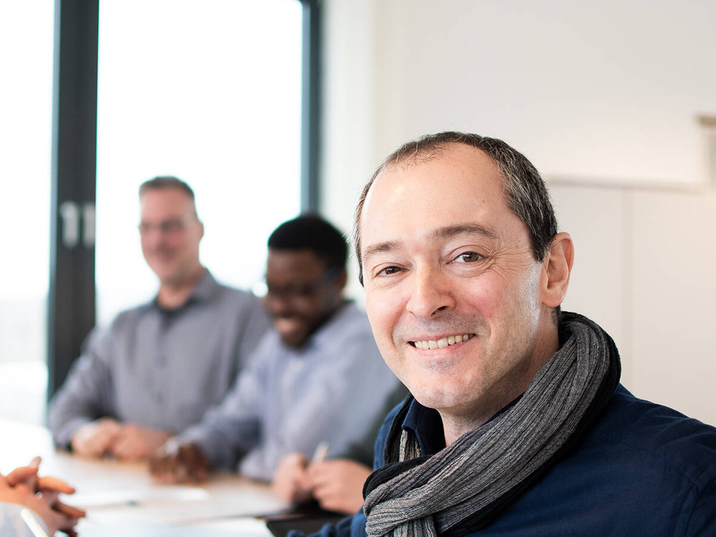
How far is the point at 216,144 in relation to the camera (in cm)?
336

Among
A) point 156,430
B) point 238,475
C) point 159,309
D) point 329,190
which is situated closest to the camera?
point 238,475

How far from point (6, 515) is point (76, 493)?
71 cm

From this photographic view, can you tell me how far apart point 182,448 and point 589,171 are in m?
2.43

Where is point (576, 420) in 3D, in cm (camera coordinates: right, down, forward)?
(26, 18, 84)

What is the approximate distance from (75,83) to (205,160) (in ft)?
2.06

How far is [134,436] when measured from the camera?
2.39m

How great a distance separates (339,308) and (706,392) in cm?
209

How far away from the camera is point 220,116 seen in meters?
3.38

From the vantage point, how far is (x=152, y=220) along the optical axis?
2873 mm

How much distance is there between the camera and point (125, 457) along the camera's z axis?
2.36 metres

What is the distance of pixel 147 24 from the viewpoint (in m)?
3.28

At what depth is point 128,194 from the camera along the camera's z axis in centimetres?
326

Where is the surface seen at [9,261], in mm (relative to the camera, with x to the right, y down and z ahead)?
(-1470, -28, 3118)

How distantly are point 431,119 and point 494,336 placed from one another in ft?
7.72

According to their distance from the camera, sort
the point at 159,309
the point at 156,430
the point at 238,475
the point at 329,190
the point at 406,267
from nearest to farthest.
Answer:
1. the point at 406,267
2. the point at 238,475
3. the point at 156,430
4. the point at 159,309
5. the point at 329,190

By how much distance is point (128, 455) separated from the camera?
2353 mm

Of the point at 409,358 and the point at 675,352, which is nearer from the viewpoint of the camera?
the point at 409,358

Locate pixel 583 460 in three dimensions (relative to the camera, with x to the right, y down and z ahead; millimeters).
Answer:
(269, 229, 837)

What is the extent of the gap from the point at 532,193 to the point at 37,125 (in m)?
2.77

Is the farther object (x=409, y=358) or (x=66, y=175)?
(x=66, y=175)

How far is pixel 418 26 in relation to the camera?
315 cm
